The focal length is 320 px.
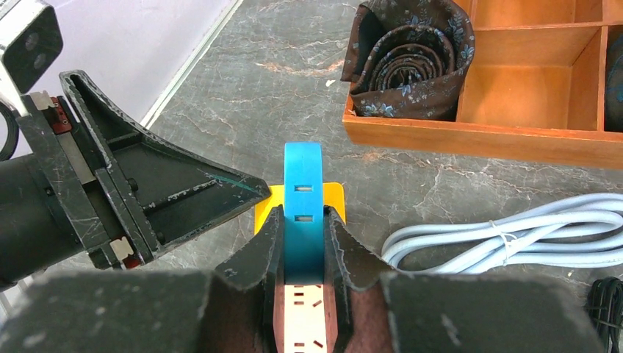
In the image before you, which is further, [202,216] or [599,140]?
[599,140]

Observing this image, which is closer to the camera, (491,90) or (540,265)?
(540,265)

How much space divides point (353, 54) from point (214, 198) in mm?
157

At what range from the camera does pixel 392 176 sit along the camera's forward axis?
0.934 ft

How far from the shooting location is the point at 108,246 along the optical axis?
0.138 metres

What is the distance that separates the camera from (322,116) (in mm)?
326

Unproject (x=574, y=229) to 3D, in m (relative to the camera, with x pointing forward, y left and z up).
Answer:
(0.222, -0.187, -0.036)

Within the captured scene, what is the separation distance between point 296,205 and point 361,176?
0.568 feet

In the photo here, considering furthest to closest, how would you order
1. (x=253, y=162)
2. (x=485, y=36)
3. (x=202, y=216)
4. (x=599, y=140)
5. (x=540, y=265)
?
(x=253, y=162) → (x=485, y=36) → (x=540, y=265) → (x=599, y=140) → (x=202, y=216)

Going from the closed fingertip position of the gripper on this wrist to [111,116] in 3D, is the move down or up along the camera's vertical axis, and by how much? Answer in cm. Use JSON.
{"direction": "up", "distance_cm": 4.8}

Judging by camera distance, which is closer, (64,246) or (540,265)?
(64,246)

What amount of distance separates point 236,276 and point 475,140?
22.5cm

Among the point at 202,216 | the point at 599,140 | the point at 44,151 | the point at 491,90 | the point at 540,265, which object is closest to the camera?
the point at 44,151

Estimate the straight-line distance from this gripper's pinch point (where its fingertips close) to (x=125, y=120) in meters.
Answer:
0.106

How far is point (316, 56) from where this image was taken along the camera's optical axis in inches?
13.85

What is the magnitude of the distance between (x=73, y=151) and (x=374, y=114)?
0.647ft

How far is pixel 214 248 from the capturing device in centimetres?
32.1

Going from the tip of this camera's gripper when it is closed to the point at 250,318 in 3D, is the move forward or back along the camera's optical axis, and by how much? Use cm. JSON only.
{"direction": "back", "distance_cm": 9.7}

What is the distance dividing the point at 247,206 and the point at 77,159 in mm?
89

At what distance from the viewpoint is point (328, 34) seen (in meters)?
0.355

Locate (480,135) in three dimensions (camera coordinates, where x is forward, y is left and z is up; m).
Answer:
(0.230, -0.124, 0.031)

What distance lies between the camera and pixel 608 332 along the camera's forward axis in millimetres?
201

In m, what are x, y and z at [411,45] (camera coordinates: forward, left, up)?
(0.264, -0.085, 0.110)

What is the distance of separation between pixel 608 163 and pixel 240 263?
0.906ft

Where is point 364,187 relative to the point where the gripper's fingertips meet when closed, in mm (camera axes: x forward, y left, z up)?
(140, -51, 7)

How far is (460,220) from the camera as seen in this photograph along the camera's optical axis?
0.256 metres

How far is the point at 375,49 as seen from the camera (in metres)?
0.252
